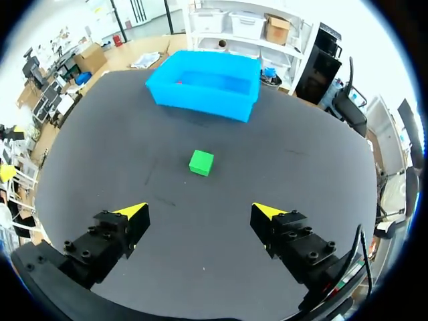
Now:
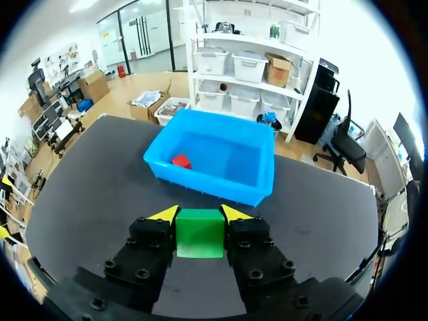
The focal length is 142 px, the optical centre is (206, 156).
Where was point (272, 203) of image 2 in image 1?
[264, 122]
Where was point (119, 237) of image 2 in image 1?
[121, 159]
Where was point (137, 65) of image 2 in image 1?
[133, 32]
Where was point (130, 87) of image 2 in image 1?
[127, 54]
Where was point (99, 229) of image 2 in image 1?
[103, 158]
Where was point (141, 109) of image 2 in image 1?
[141, 70]
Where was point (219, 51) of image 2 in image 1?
[216, 11]
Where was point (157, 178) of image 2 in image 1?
[158, 105]
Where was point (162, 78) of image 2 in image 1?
[160, 41]
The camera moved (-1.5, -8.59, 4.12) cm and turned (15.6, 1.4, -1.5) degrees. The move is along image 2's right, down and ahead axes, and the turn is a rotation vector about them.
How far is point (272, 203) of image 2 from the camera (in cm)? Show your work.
Same point in image 1: (264, 122)
Lens distortion: too large to triangulate
Estimated depth ~ 24.8 cm
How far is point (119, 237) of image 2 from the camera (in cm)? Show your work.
Same point in image 1: (121, 159)
Lens distortion: too large to triangulate
Estimated depth ~ 20.0 cm
